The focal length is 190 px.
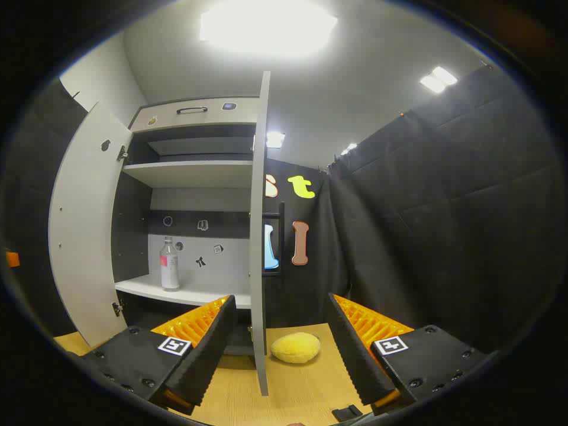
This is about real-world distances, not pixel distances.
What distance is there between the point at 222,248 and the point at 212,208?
7.72 inches

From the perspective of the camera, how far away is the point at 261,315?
22.5cm

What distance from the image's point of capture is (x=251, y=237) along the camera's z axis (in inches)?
9.40

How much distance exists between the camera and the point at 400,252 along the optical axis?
836mm

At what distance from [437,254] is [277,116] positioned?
2047 mm

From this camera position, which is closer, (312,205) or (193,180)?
(193,180)

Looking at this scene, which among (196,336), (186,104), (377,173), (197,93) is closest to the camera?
(196,336)

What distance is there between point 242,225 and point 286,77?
1845mm

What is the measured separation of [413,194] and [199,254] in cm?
106.1

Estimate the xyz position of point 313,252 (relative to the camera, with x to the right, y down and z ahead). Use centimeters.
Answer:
(20.4, 30.1, 124.2)

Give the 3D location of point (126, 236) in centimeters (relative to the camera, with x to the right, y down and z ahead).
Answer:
(-57.2, 9.3, 50.5)

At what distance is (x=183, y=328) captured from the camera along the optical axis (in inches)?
3.29

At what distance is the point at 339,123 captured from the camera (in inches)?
72.39

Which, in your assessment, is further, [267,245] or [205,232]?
[267,245]

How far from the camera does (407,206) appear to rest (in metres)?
0.824

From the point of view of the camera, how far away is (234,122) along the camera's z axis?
524 millimetres

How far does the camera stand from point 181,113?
1.643 feet

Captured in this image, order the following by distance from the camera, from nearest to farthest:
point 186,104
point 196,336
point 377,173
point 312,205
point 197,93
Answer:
point 196,336 → point 186,104 → point 377,173 → point 312,205 → point 197,93

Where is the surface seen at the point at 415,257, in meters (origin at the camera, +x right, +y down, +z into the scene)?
(0.649, 0.240, 0.739)

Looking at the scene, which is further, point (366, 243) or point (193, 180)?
point (366, 243)

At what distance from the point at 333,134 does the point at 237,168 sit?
168.4 centimetres

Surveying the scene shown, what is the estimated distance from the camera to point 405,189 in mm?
843

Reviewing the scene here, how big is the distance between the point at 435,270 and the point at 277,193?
1080 millimetres
